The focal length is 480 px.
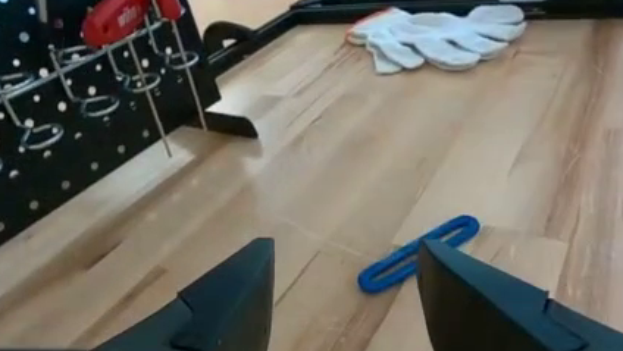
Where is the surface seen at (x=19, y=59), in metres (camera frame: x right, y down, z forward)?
(-0.189, -0.075, 0.303)

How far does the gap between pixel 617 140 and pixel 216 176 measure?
0.942ft

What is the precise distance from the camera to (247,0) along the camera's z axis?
919mm

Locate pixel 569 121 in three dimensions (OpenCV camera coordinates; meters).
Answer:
(0.187, -0.039, 0.347)

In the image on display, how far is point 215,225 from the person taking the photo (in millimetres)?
327

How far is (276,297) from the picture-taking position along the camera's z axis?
259 mm

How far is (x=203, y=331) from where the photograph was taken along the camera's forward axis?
6.4 cm

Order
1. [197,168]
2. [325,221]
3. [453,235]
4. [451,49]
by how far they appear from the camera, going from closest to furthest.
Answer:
[453,235] → [325,221] → [197,168] → [451,49]

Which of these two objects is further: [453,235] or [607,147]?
[607,147]

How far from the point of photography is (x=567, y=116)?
351 mm

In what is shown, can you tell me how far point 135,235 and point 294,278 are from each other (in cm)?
13.2

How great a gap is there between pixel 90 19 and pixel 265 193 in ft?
0.518

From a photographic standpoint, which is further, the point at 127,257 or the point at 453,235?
the point at 127,257

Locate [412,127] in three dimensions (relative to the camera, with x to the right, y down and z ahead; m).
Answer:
(0.080, -0.039, 0.384)

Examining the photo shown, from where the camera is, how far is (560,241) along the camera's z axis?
0.832 feet

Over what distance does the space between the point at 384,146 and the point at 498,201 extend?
105 millimetres

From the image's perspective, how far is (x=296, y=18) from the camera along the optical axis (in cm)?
68.5

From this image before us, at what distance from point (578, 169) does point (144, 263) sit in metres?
0.282

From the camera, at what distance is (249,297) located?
78 millimetres

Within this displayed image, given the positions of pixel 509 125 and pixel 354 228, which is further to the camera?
pixel 509 125

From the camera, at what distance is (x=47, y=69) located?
1.043 ft

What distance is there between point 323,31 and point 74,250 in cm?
43.4

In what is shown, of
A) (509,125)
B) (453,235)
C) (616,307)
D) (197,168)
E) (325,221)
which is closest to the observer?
(616,307)
